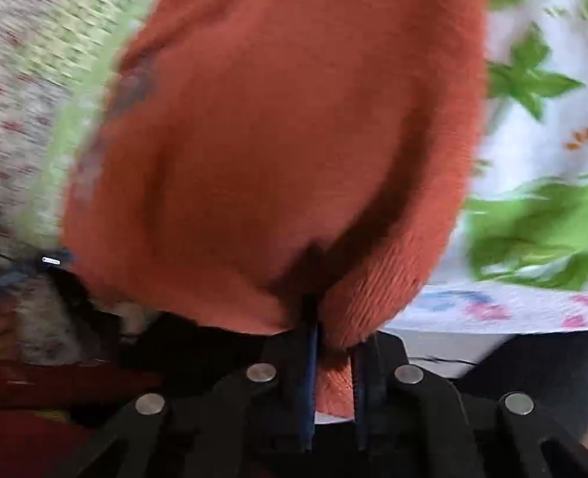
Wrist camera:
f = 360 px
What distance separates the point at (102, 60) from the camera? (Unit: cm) approx. 60.3 centimeters
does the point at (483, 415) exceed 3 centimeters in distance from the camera yes
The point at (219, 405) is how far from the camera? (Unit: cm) approx. 7.1 centimeters
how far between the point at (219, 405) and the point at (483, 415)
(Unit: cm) approx. 5.8 centimeters
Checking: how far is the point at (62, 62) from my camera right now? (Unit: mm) approx. 669 millimeters
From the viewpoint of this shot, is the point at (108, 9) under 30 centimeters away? no
